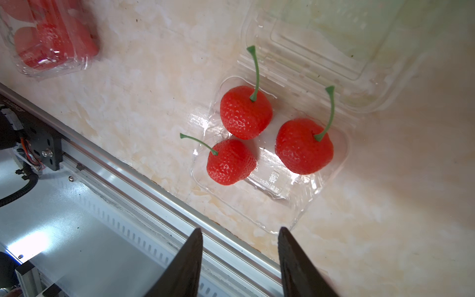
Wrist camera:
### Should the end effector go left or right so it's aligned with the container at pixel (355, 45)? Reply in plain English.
Measured against the claw, the container at pixel (355, 45) lies right.

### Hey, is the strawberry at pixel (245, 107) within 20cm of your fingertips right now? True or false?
True.

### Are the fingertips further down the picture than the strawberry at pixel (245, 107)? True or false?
True.

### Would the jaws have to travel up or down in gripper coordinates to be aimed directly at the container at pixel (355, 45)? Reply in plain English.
In the end effector's frame, the vertical direction toward the container at pixel (355, 45) is up.

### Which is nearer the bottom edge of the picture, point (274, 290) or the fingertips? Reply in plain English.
Point (274, 290) is nearer the bottom of the picture than the fingertips.

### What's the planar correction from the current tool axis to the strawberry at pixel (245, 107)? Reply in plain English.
The sideways and vertical offset from the gripper's axis to the strawberry at pixel (245, 107) is 0.5cm to the right and 5.8cm up.

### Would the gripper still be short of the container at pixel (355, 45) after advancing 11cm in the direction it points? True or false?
False.

